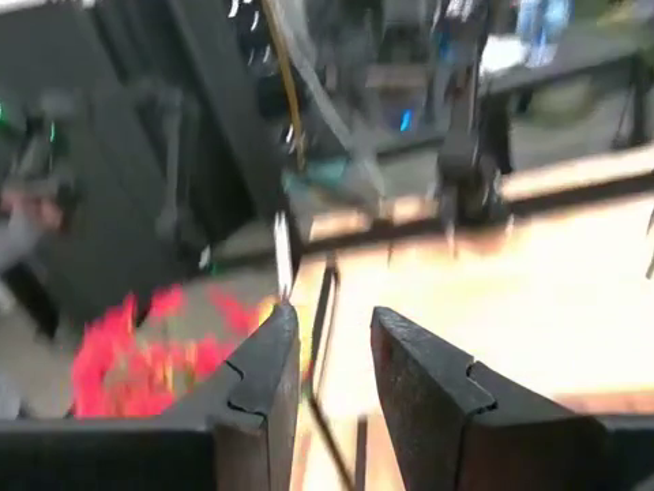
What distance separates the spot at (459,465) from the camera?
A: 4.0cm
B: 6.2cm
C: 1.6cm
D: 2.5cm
B

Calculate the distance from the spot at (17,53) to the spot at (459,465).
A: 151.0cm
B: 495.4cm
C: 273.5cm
C

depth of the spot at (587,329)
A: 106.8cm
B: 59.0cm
B

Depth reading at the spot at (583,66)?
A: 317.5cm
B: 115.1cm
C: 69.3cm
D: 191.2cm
B

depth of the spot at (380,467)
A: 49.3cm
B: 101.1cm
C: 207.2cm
A

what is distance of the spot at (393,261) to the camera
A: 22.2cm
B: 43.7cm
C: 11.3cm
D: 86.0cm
D

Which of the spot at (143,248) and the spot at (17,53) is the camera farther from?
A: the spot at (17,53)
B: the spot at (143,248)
B

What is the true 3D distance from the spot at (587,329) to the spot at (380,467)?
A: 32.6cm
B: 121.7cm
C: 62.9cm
A

